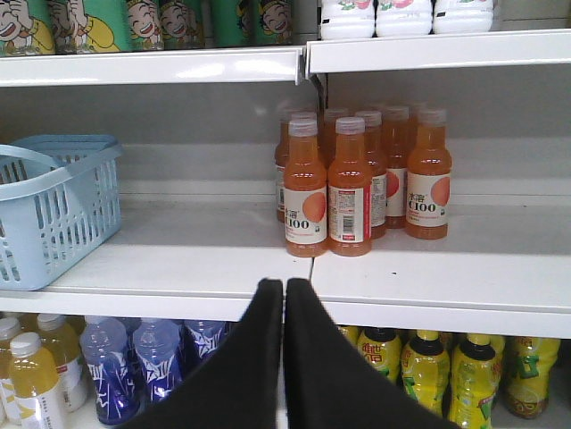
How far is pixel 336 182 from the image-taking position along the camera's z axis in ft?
2.011

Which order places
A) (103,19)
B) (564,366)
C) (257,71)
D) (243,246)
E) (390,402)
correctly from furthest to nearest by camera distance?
(564,366), (243,246), (103,19), (257,71), (390,402)

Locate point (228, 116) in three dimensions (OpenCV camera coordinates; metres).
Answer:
(-0.104, -0.160, 0.837)

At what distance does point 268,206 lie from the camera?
0.855 m

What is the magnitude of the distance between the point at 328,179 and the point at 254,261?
0.161 metres

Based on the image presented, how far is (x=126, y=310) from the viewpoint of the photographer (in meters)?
0.581

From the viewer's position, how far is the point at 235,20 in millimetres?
716

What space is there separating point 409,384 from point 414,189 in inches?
11.18

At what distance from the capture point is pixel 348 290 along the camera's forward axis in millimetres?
556

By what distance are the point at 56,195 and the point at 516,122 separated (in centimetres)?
73.2

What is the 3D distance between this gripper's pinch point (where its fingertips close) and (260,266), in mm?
515

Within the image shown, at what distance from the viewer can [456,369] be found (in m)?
0.628

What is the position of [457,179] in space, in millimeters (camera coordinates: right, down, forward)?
(318, -40, 810)

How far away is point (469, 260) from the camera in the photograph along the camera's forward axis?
2.015 ft

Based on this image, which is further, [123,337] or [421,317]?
[123,337]

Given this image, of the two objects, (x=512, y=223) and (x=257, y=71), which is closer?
(x=257, y=71)

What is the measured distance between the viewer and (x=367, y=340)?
0.669 m

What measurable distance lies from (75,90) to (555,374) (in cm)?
101.9

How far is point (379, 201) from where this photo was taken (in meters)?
0.673

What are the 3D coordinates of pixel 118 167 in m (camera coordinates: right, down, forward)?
(-0.338, -0.069, 0.906)

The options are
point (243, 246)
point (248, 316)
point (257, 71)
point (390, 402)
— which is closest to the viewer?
point (390, 402)

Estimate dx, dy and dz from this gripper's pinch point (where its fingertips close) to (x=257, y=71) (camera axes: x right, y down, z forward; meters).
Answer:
(-0.027, -0.163, 0.332)

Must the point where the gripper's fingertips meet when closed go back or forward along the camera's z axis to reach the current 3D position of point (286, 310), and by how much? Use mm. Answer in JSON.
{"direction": "back", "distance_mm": 23}

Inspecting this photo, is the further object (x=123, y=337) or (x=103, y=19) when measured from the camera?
(x=123, y=337)

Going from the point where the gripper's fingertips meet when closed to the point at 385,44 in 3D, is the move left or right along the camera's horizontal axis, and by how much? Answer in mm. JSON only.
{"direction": "right", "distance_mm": 98}

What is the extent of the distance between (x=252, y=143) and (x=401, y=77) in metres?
0.295

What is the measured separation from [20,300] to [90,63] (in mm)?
338
